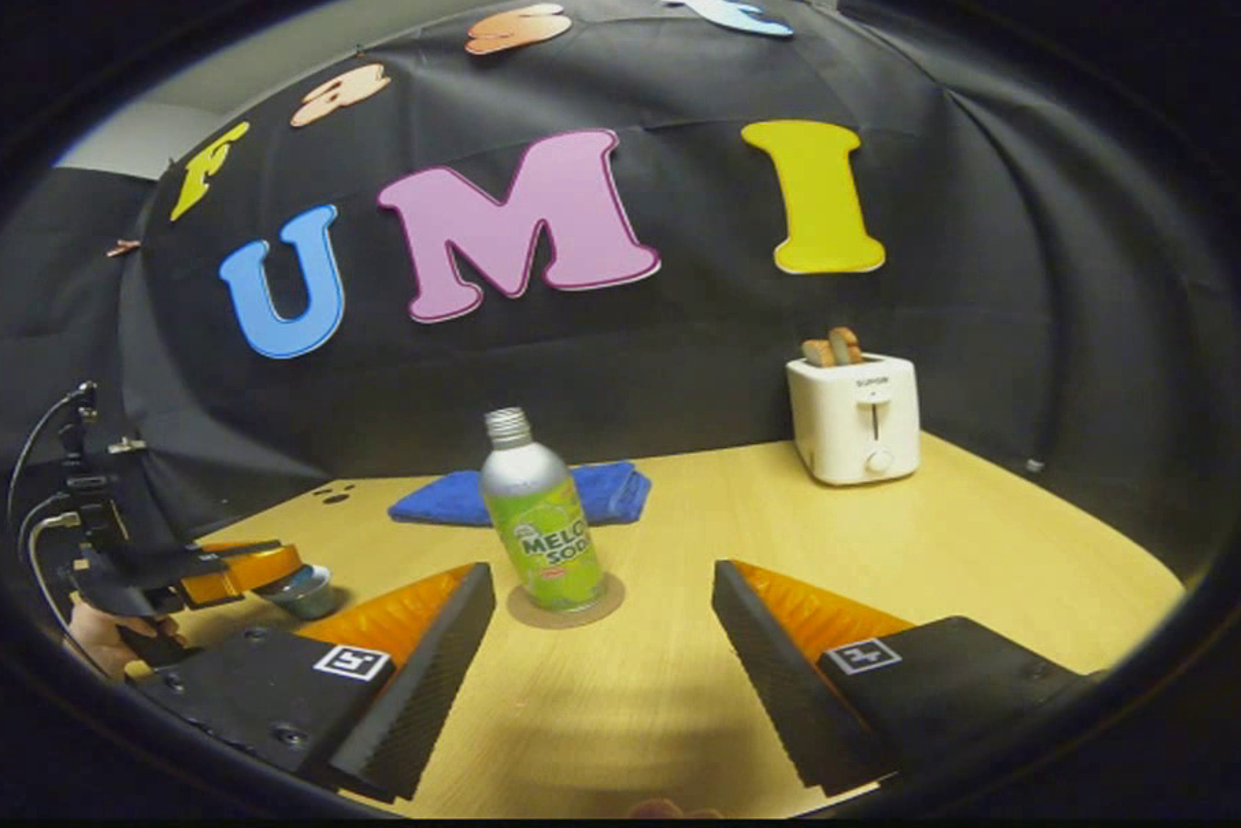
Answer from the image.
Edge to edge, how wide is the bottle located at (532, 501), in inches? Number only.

2.5

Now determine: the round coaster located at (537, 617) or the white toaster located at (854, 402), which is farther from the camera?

white toaster

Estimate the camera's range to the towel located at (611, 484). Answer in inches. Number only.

22.0

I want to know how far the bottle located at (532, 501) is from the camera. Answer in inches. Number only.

12.0

